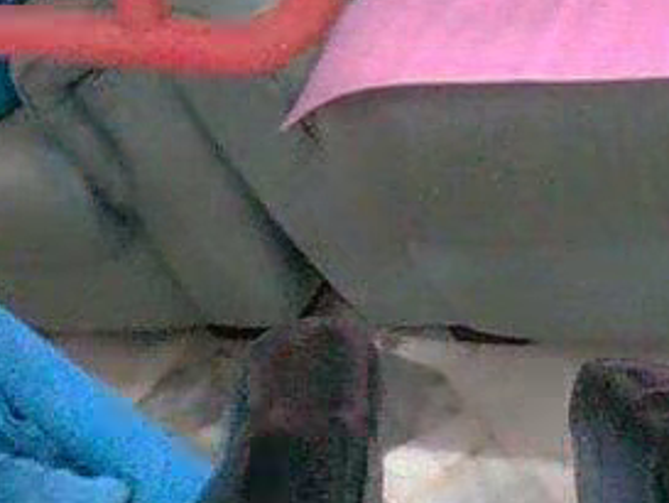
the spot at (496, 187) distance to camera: 87.5 cm
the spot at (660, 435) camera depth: 7.4 cm
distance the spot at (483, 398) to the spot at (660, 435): 103.8 cm
